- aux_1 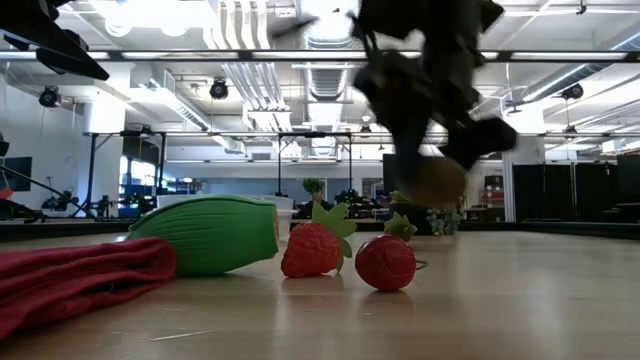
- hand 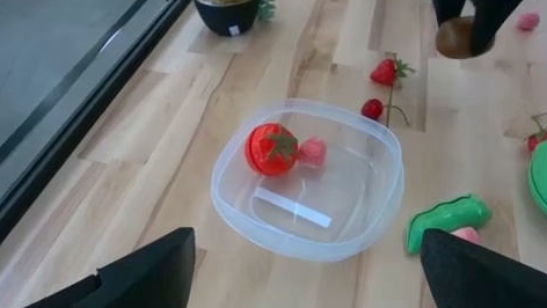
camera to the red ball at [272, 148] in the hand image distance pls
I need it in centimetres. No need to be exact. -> 37
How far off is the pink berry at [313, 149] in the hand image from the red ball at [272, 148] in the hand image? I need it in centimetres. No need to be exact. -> 5
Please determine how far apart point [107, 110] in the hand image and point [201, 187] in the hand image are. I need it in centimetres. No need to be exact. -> 19
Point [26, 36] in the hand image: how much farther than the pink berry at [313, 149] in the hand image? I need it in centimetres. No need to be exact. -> 193
